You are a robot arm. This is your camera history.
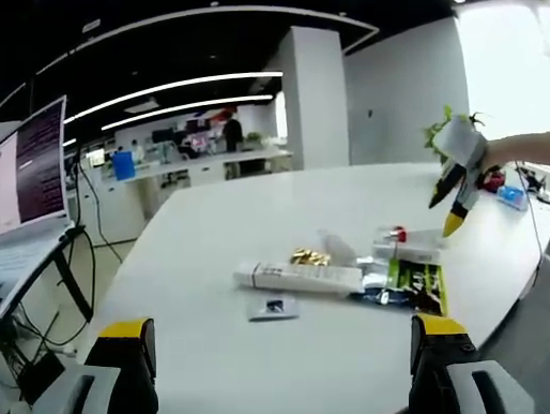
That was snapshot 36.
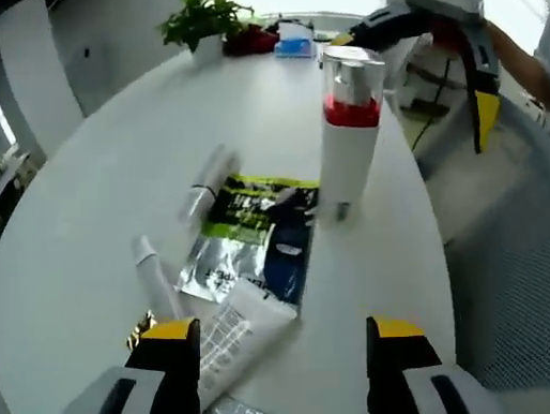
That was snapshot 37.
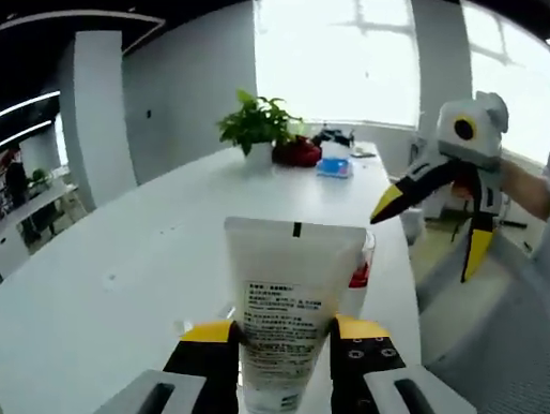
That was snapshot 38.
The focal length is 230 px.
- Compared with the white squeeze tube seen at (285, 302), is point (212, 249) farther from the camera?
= yes
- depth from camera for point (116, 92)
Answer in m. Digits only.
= 1.95
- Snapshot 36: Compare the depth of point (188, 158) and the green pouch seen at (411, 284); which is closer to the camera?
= green pouch seen at (411, 284)
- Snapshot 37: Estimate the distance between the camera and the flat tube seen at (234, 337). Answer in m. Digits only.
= 0.15
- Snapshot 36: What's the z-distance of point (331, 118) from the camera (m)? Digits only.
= 2.76
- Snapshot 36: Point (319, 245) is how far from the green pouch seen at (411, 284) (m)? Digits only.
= 0.20
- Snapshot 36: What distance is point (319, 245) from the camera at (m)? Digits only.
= 0.43
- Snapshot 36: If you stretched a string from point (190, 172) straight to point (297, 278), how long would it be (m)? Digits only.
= 2.22
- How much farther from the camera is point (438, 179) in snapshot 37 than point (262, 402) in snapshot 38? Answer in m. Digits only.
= 0.14
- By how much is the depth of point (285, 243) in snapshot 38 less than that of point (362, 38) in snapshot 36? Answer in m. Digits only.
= 2.47
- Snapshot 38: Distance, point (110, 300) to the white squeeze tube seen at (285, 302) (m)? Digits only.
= 0.42
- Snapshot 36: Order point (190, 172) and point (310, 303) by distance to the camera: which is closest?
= point (310, 303)
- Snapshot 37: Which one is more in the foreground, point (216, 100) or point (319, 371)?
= point (319, 371)
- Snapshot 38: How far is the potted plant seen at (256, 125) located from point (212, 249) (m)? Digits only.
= 0.67
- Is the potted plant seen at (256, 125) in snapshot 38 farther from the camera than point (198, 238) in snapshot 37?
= yes
